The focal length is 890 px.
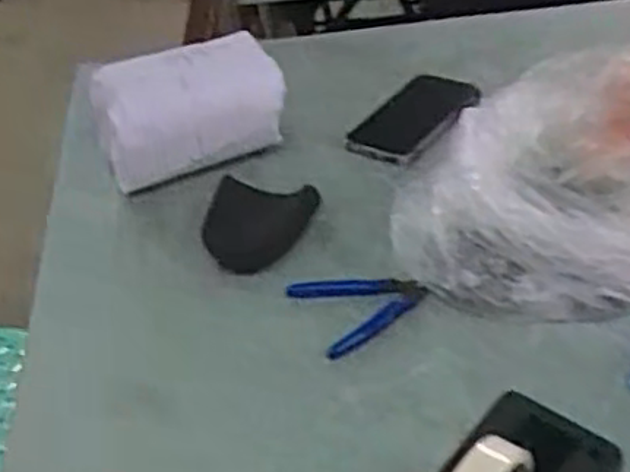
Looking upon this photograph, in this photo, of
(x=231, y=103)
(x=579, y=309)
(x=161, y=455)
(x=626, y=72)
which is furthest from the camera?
(x=231, y=103)

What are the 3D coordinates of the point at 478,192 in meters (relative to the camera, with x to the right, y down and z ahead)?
(0.128, -0.034, 0.705)

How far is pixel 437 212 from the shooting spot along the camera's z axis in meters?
0.75

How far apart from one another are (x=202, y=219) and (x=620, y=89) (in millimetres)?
412

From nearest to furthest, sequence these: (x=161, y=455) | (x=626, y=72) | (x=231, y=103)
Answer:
1. (x=161, y=455)
2. (x=626, y=72)
3. (x=231, y=103)

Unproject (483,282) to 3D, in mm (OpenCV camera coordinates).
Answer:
(136, 38, 729)

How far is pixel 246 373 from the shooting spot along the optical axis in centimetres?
70.0

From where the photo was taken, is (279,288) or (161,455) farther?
(279,288)

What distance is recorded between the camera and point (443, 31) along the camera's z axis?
1.28 m

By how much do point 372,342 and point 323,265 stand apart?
105 mm

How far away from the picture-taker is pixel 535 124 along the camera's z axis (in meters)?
0.86

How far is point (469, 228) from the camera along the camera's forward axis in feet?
2.38

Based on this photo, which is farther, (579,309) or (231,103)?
(231,103)

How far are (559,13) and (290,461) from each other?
0.82 metres

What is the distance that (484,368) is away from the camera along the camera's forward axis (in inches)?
27.17

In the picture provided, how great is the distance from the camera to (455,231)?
0.74 metres

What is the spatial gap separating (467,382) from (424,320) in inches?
2.88

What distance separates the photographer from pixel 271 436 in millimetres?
652

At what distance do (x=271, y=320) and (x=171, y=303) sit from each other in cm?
10.5

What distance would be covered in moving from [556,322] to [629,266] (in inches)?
2.98

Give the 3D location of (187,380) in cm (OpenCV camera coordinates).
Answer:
(-10.1, 11.4, 69.9)

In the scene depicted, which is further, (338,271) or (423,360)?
(338,271)

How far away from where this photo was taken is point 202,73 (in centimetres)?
93.4
